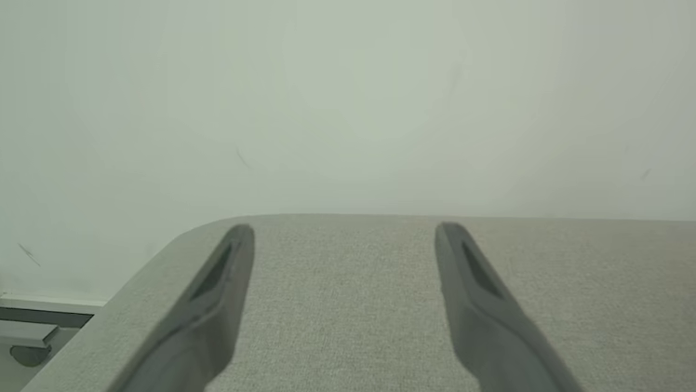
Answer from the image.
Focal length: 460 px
Compute the norm of the vector from the spot at pixel (528, 19) to the spot at pixel (190, 211). Answer in m. Roughly is fine.
Answer: about 0.58 meters
Quick sanity check: the spot at pixel (190, 211) more than 0.38 meters out from the camera?
Answer: yes
Is the spot at pixel (258, 187) located more distant from the camera compared to the spot at pixel (528, 19)?
Answer: yes
At what distance from the camera does the spot at pixel (466, 71) appear? Answer in m. Roughly is fine.
Answer: about 0.62 meters
Between the spot at pixel (27, 84) and the spot at pixel (468, 71), which is at greater depth?
Answer: the spot at pixel (27, 84)
Let me know the depth of the spot at pixel (488, 103). Answer in m. Roughly is fine.
Answer: about 0.63 meters
